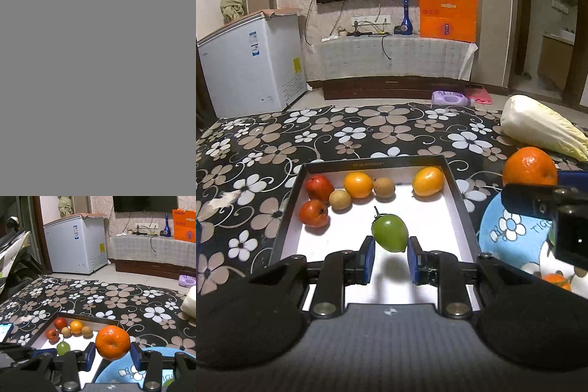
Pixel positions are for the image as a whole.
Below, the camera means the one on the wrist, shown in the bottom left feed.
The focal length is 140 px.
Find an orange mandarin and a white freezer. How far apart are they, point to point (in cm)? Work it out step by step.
Orange mandarin: pixel (113, 342), depth ≈ 13.8 cm
White freezer: pixel (76, 246), depth ≈ 171.2 cm
Gap across the image ≈ 103.1 cm
Depth gap = 171.2 − 13.8 = 157.4 cm
Total distance = √(gap across the image² + depth gap²) = √(103.1² + 157.4²) = 188.2 cm
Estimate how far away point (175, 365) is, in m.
0.08
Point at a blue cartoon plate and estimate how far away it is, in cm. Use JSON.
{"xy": [119, 370], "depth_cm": 22.2}
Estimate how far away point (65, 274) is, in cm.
207.1
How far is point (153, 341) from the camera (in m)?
0.29
